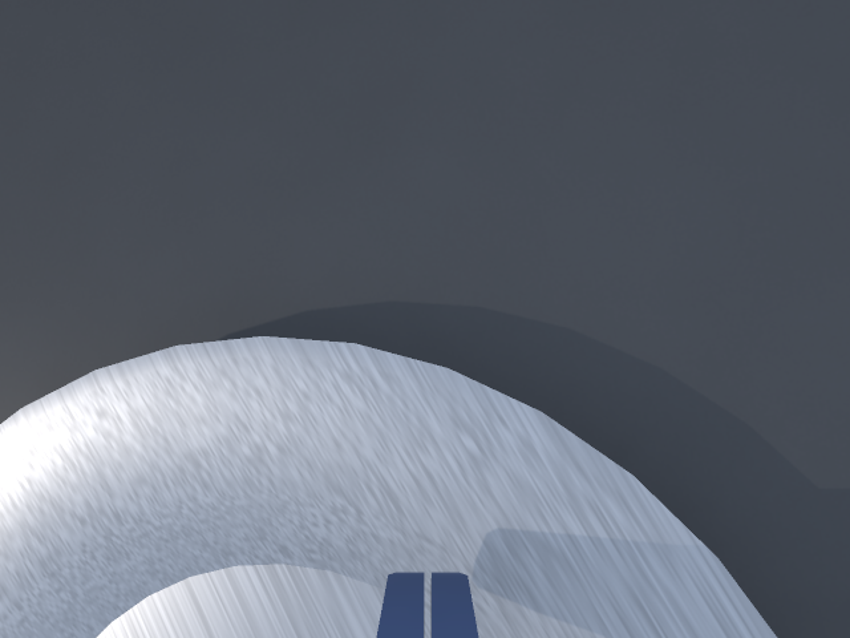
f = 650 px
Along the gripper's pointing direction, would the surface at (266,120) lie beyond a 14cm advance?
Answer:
No.
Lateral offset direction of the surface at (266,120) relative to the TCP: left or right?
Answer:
Left.
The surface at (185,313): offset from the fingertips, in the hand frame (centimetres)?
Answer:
4.8cm left, then 2.7cm up, then 4.4cm forward.
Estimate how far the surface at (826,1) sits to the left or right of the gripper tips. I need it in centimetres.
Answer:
6.8cm right.
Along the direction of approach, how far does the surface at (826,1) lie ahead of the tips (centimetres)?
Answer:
5.0cm.
